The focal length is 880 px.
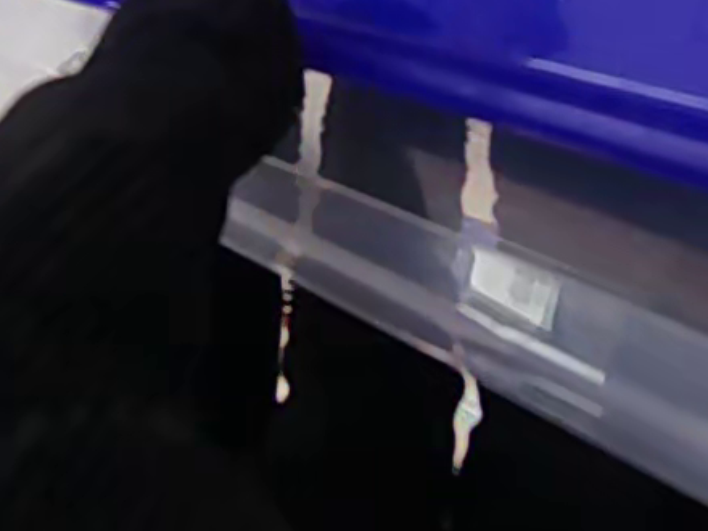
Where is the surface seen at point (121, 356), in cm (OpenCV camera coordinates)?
(-1.9, 0.7, 7.3)

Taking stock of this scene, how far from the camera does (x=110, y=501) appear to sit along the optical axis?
0.202 ft

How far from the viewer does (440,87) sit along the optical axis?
11.8 centimetres

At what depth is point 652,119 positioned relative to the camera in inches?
4.10

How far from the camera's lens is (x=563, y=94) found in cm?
11.0

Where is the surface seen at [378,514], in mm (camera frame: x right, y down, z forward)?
(3, 30, 110)

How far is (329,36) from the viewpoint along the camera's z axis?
0.127 metres

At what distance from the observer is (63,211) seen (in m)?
0.075

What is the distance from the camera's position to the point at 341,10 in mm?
126

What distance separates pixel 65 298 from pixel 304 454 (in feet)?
0.163

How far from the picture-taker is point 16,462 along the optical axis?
2.43 inches

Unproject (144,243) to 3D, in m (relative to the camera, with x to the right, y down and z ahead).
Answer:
(-0.019, -0.002, 0.078)

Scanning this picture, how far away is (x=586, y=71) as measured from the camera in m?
0.108
